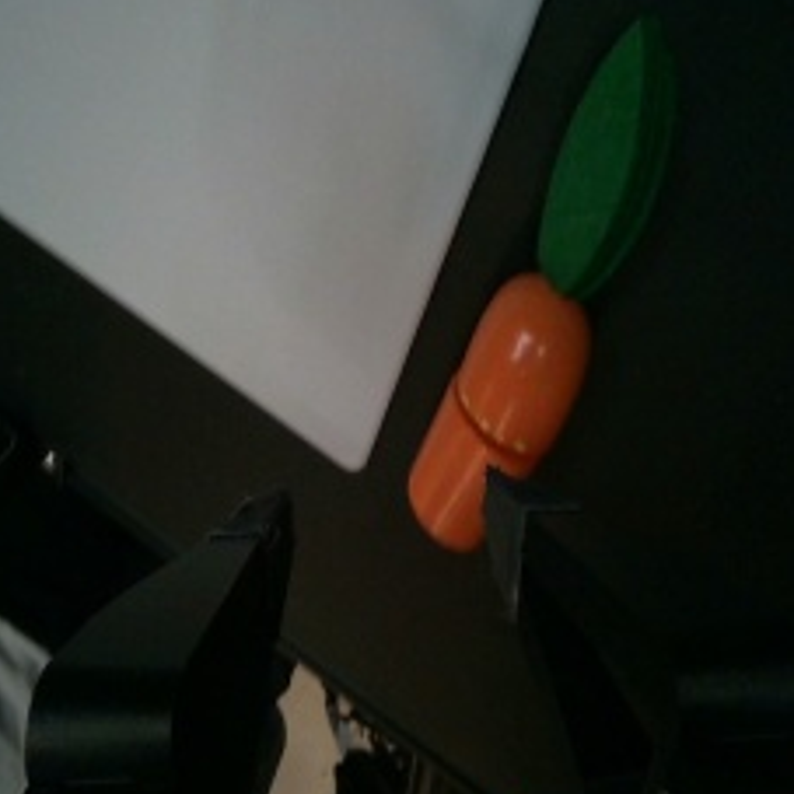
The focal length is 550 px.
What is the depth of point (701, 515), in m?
0.181
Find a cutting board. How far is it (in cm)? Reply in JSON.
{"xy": [229, 169], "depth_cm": 20.4}
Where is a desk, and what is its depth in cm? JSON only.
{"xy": [694, 344], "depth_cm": 16.4}
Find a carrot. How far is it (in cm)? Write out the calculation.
Pixel: (505, 400)
Edge pixels: (449, 390), (549, 440)
Apparent size = √((549 − 449)² + (440 − 390)²) = 112 px
True size ≈ 3.4 cm
Distance = focal length × true size / apparent size = 550 × 3.4 / 112 = 16.7 cm
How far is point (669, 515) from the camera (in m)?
0.185
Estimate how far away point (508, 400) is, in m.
0.168
